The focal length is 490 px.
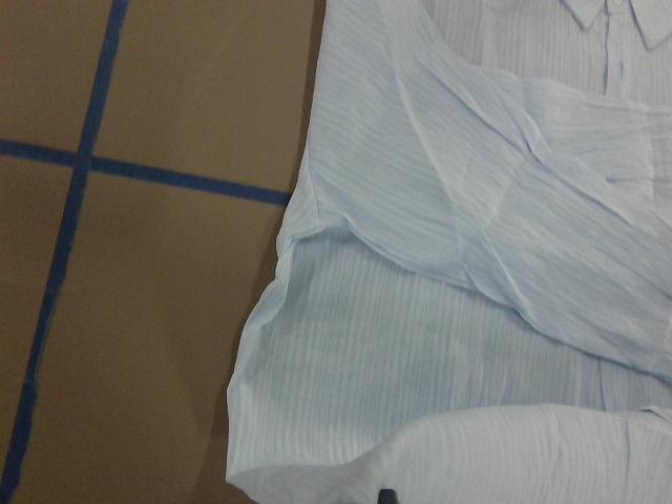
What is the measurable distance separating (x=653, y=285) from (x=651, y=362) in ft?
0.200

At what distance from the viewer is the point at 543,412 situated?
0.261 meters

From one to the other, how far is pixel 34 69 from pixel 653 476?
0.472 m

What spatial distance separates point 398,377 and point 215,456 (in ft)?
0.418

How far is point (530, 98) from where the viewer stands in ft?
1.321

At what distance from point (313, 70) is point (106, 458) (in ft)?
0.990

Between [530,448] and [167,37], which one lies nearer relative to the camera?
[530,448]

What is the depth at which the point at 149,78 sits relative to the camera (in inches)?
13.80

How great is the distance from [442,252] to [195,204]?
0.177 meters

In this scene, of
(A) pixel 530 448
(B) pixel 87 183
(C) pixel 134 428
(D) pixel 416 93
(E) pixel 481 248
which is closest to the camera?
(A) pixel 530 448

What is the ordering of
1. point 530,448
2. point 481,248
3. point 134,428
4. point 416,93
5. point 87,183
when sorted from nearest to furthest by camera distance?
point 530,448, point 134,428, point 87,183, point 481,248, point 416,93

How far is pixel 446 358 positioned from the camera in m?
0.341

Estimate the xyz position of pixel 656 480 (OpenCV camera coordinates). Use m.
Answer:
(0.187, 0.132, 0.283)

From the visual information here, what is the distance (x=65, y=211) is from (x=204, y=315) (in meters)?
0.113

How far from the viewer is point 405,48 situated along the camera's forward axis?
385mm

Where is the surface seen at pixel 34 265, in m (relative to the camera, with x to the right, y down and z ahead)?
(-0.191, 0.006, 0.308)

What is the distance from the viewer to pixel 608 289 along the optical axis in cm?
37.7

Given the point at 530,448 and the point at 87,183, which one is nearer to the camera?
the point at 530,448

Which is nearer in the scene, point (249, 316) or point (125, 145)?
point (249, 316)

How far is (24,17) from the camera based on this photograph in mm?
341

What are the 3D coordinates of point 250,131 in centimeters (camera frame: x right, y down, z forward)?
(-6.3, -9.0, 35.7)

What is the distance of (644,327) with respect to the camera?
0.377 m

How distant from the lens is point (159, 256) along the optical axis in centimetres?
32.4
